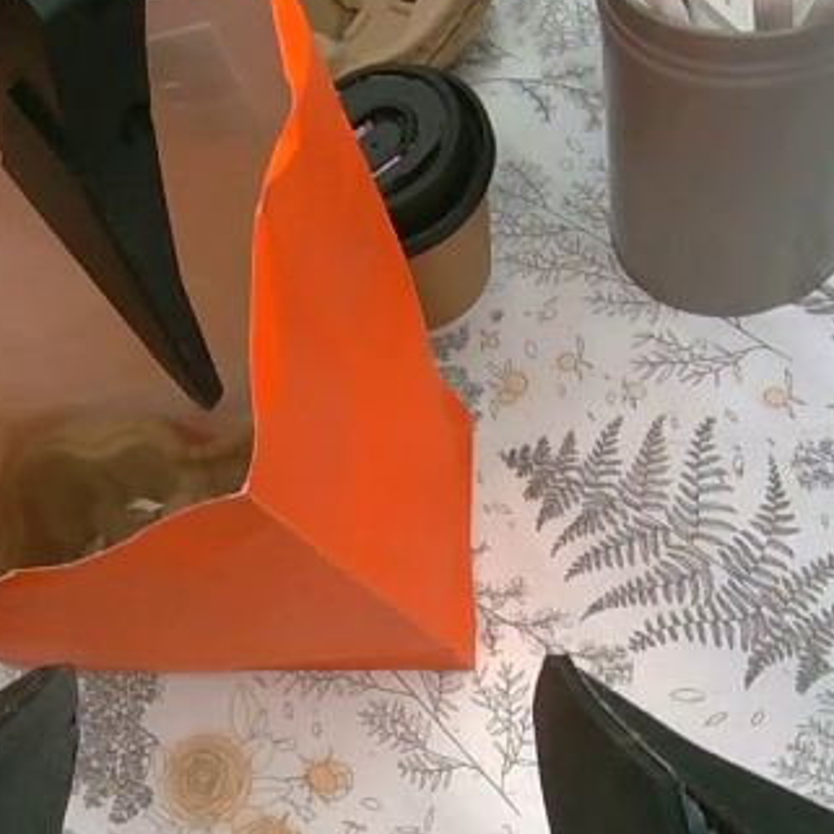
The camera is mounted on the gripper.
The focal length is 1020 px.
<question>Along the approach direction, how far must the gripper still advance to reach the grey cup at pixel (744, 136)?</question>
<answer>About 24.9 cm</answer>
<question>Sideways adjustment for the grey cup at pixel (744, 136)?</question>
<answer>Right by 14.5 cm</answer>
